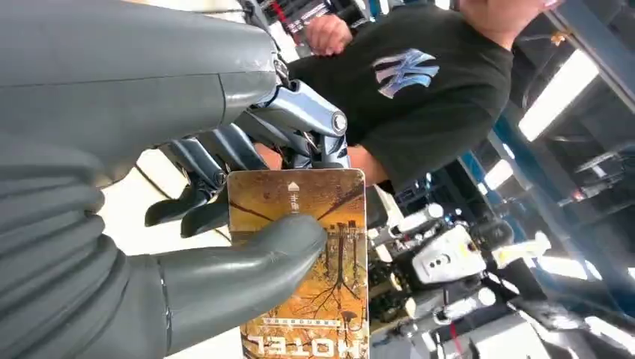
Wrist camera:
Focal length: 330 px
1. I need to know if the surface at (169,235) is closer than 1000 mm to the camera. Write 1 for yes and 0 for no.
1
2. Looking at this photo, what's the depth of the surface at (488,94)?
596 mm
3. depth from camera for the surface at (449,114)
598 mm
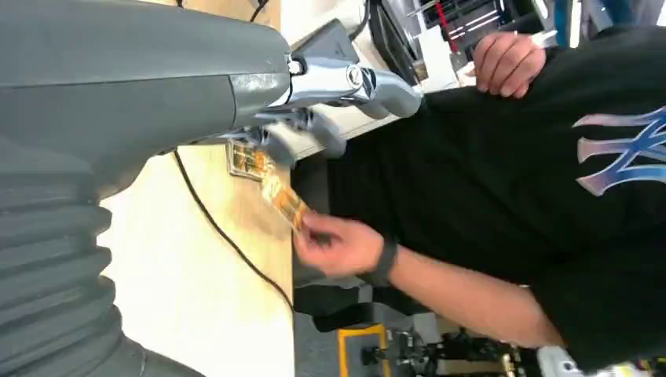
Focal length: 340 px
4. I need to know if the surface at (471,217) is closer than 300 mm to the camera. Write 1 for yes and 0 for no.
0
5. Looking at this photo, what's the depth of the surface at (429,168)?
514 mm
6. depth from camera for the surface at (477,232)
470 mm
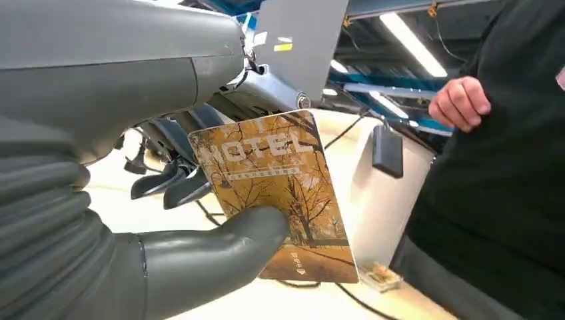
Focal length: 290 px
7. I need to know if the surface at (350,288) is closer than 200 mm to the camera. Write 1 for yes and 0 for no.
0
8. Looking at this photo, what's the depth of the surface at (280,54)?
662 mm
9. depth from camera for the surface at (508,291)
484 mm
